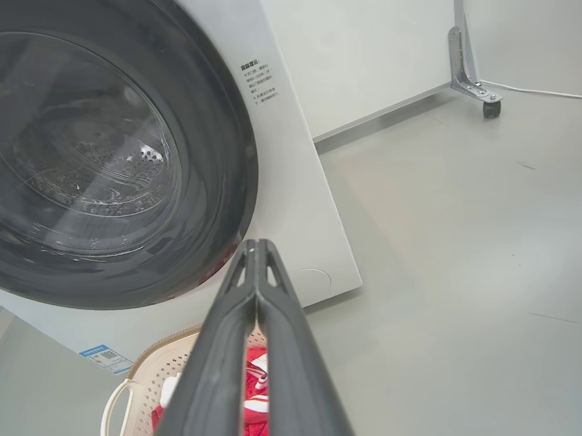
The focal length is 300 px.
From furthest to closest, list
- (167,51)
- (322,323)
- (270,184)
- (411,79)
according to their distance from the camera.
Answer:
(411,79)
(322,323)
(270,184)
(167,51)

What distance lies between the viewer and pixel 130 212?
0.458 meters

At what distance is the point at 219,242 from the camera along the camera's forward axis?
45.0 centimetres

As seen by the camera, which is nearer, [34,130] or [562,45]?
[34,130]

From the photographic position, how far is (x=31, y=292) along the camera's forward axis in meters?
0.438

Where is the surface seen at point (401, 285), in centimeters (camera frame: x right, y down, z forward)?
(22.5, 13.9, 62.1)

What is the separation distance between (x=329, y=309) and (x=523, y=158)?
61.4 cm

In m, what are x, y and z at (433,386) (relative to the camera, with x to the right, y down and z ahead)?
(0.222, 0.264, 0.460)

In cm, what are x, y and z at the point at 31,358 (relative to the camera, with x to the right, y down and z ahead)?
(-84.3, 45.5, 86.2)

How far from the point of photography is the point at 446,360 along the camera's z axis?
19.02 inches

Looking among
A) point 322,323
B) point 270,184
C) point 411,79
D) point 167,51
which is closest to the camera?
point 167,51

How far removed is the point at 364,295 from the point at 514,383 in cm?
27.7

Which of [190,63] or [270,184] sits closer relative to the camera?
[190,63]

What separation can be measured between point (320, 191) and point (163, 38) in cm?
27.9

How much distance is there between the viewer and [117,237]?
0.457 metres

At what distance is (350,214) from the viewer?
0.847 metres

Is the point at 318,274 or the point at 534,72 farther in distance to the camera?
the point at 534,72

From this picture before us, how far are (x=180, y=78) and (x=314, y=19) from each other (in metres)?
0.700

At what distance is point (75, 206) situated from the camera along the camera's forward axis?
44.9cm

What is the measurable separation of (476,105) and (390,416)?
1.015 meters

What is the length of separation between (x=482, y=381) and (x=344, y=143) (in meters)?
0.892

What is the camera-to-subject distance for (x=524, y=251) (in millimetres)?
587

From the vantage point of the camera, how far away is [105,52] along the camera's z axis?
0.322 meters
